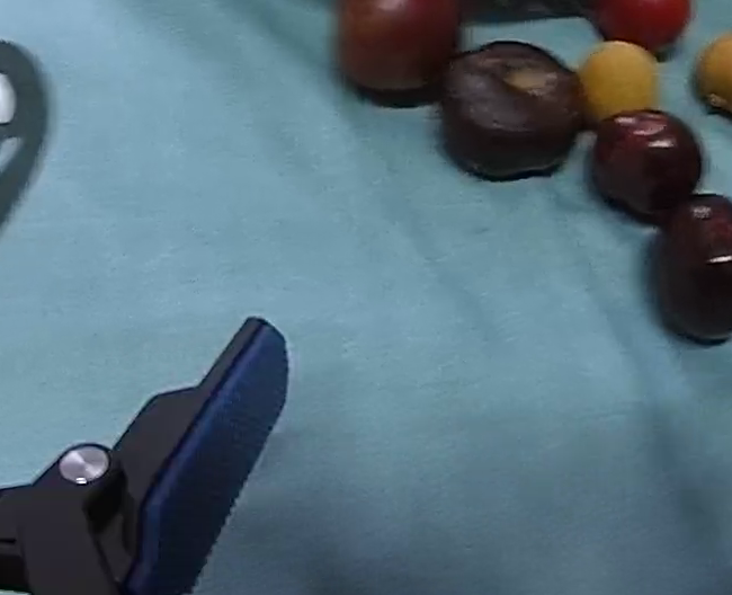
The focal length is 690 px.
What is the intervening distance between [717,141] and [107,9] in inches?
8.08

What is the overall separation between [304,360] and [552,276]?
0.06 m

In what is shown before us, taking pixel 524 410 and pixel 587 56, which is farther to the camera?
pixel 587 56

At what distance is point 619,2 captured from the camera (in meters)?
0.19

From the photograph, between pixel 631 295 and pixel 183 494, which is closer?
pixel 183 494

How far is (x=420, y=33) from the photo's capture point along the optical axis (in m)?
0.17

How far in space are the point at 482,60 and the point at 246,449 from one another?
0.12 m

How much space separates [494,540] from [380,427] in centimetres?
3.5

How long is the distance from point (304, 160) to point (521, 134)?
0.06m

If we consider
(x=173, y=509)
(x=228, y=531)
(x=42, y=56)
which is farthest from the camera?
(x=42, y=56)

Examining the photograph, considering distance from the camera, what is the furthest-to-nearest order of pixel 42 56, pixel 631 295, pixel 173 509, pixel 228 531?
pixel 42 56 > pixel 631 295 > pixel 228 531 > pixel 173 509

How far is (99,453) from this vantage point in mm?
86

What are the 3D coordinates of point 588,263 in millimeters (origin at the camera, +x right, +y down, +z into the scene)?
(57, -8, 171)

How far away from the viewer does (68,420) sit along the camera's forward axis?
0.15 meters

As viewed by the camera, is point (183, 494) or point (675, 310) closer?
point (183, 494)

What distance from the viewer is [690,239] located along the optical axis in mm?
147

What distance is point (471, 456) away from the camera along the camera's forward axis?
0.497ft

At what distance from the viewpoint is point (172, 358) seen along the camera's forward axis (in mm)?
160

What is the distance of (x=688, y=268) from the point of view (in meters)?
0.15

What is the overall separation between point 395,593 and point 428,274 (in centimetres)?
7.7

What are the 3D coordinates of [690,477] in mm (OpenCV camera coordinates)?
(73, 46, 147)

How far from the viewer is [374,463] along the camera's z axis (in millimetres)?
151

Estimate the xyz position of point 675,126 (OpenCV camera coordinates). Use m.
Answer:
(0.079, -0.043, 0.161)
